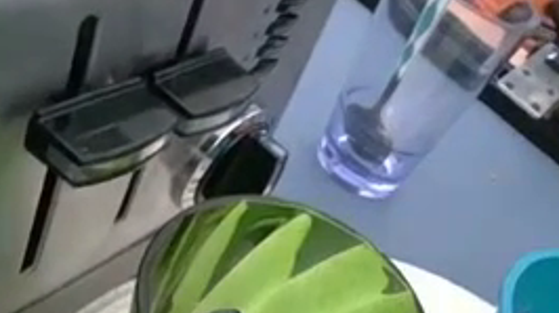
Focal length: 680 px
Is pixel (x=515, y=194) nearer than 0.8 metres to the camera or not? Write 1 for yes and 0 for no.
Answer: 1
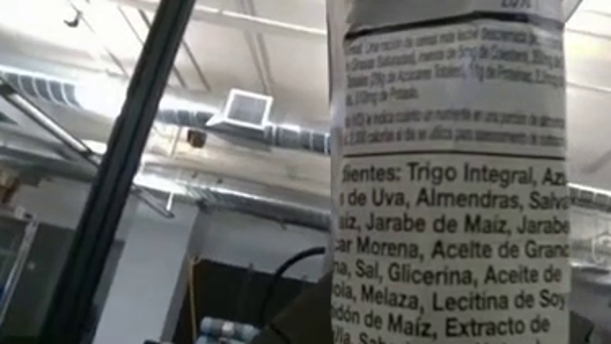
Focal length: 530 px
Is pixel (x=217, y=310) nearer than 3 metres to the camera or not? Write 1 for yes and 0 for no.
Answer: 0
